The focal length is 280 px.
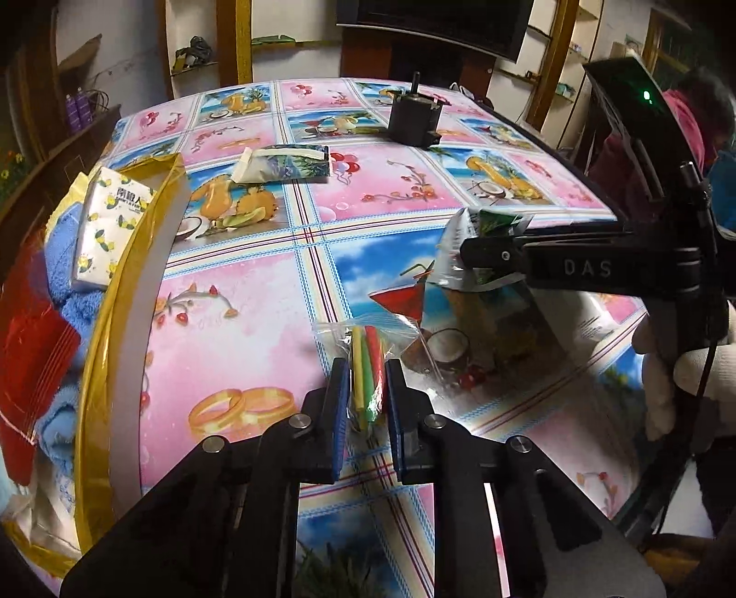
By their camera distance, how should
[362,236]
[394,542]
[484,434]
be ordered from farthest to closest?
1. [362,236]
2. [484,434]
3. [394,542]

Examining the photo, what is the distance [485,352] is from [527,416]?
0.04 metres

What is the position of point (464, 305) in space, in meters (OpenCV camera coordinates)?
(0.060, 0.003, 0.163)

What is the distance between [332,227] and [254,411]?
13.0 cm

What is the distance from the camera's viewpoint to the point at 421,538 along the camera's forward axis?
0.09 metres

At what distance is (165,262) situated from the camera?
0.16 meters

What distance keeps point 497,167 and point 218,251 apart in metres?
0.32

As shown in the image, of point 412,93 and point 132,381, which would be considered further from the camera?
point 412,93

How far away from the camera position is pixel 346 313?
6.01 inches

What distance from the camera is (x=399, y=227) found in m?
0.20

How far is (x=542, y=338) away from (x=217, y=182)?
29.1 centimetres

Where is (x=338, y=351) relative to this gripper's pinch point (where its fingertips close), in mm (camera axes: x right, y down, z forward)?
(-13, -10, 8)

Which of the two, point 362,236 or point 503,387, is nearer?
point 503,387

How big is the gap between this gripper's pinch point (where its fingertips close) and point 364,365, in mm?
19

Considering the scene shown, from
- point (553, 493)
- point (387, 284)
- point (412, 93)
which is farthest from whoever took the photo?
point (412, 93)

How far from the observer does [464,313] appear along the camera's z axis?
16.0 centimetres

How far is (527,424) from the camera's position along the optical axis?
12.1 cm

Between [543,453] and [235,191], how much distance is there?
0.26 m

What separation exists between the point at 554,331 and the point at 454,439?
0.14 m

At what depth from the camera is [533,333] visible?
156 millimetres

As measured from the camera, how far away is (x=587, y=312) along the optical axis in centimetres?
16.1

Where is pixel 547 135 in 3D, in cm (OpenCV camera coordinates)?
(159.1, -144.5, 177.1)

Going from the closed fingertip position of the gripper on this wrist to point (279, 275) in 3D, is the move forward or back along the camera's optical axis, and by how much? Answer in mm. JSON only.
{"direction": "forward", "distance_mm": 33}

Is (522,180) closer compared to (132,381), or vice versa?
(132,381)

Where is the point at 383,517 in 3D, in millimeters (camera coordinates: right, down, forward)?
(8, 91, 93)

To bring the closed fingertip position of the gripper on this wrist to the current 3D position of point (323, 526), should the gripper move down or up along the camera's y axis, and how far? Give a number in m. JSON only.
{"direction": "down", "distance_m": 0.058}

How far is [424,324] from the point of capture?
0.15m
